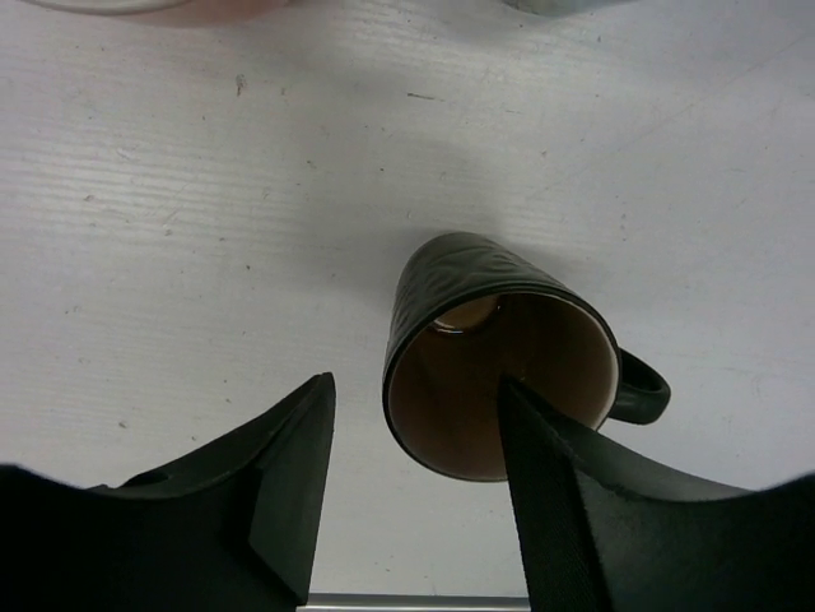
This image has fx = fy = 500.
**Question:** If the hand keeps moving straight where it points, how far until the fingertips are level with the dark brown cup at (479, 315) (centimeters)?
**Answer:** Approx. 5 centimeters

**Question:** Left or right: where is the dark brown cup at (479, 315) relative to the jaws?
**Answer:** Right

